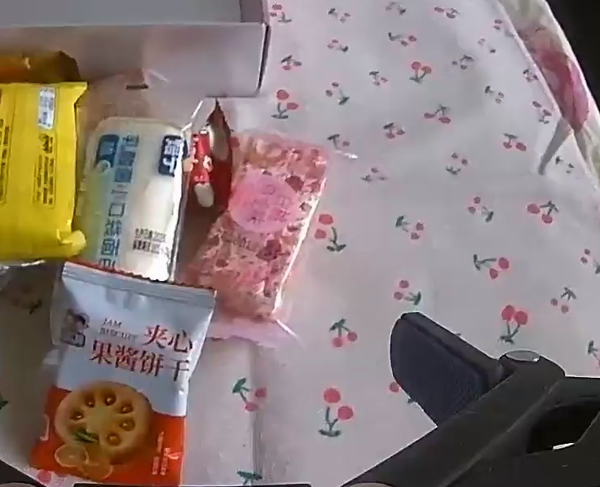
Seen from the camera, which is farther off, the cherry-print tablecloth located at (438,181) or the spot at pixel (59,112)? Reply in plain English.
My answer is the cherry-print tablecloth located at (438,181).
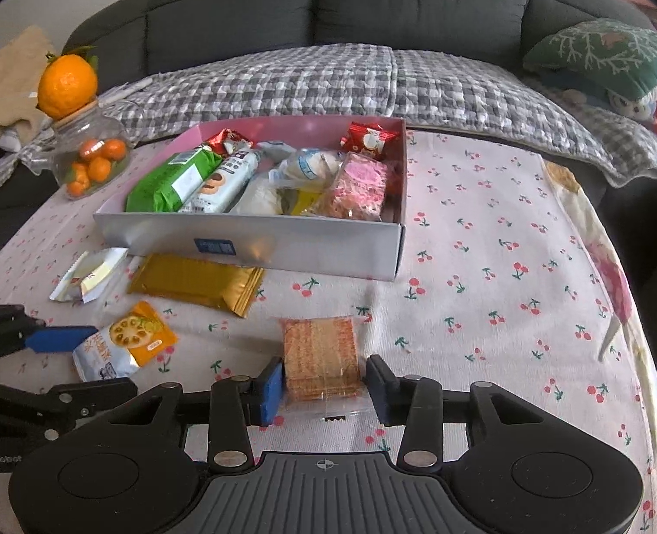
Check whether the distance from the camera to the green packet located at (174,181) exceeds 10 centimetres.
Yes.
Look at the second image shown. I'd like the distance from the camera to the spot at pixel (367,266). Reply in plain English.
I'd say 20.3 centimetres.
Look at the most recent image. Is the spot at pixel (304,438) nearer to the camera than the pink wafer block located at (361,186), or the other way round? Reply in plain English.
I'd say the spot at pixel (304,438).
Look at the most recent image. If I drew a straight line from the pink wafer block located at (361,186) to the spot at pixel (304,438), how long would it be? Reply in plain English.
Roughly 15.5 centimetres in a straight line.
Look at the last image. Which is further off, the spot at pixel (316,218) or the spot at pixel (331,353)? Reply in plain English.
The spot at pixel (316,218) is deeper.
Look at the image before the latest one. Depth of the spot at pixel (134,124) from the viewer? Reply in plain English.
22.1 centimetres or so.
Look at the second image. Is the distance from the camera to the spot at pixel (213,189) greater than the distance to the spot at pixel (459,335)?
Yes.
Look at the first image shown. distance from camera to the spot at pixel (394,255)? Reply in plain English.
It's roughly 25.9 centimetres from the lens.
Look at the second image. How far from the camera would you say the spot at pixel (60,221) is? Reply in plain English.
Roughly 33.2 centimetres.
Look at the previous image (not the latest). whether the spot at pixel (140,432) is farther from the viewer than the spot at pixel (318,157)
No.
